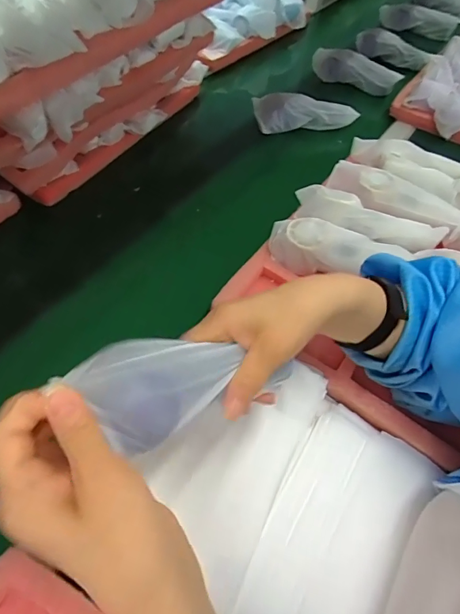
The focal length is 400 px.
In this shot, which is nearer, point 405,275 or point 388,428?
point 405,275

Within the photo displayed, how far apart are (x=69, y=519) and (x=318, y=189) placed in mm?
464

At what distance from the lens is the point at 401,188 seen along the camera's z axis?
0.57m

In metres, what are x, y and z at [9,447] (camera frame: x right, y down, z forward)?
(-0.113, 0.071, 0.208)

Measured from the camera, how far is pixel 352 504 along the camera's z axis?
368 mm

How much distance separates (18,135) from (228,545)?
20.08 inches

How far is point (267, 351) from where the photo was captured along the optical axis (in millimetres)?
284

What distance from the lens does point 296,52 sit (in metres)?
1.04

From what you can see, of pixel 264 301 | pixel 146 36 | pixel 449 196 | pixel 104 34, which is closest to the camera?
pixel 264 301

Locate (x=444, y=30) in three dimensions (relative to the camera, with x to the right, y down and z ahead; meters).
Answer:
(0.611, -0.790, 1.091)

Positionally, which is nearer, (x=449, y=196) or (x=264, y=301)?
(x=264, y=301)

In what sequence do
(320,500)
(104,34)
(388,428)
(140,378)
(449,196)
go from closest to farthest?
(140,378), (320,500), (388,428), (104,34), (449,196)

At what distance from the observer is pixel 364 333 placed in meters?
0.36

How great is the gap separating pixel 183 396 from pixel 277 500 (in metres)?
0.17

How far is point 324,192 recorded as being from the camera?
523mm

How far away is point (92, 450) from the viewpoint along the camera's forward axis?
0.21 meters

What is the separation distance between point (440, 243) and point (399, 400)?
0.779ft

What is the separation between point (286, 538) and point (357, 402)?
0.15 metres

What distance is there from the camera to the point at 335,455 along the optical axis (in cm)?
39.4

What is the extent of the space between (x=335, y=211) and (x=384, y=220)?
66mm

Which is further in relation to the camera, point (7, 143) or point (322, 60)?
point (322, 60)

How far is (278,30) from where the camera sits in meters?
0.94

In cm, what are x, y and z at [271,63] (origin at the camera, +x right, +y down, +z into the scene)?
(11.1, -64.8, 100.6)
